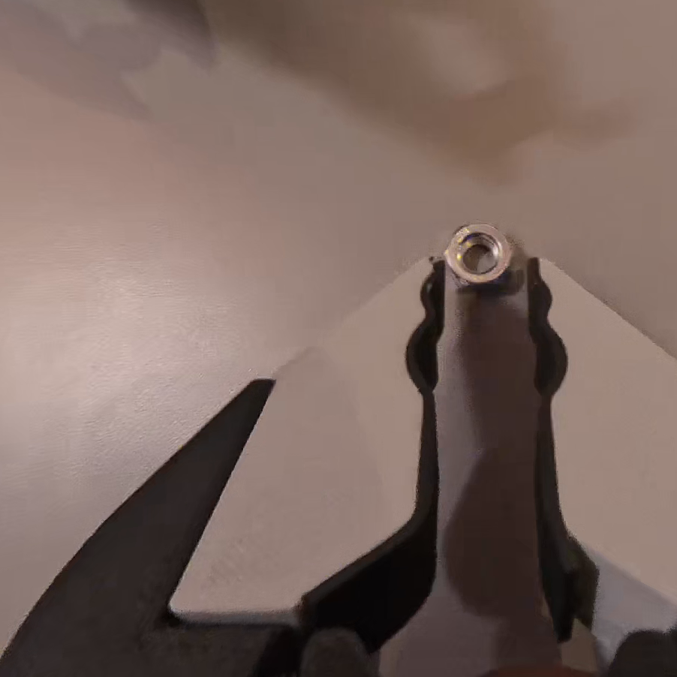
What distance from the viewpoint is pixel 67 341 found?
0.612 ft

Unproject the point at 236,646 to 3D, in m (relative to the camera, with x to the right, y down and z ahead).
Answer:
(-0.009, 0.030, 0.065)

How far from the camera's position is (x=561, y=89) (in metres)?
0.16

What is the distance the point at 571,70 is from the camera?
163 mm

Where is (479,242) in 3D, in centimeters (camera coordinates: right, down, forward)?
(3.8, -2.5, 15.0)

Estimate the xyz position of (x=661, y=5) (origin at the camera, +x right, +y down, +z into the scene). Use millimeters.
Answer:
(96, -100, 159)

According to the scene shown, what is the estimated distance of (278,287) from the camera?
174mm

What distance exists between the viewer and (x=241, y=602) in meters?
0.07

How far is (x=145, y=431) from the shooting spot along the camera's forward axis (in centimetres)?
17.5

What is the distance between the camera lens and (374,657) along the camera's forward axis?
0.15 m

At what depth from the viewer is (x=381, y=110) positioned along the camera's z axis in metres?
0.18

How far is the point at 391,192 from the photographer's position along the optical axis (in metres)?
0.17
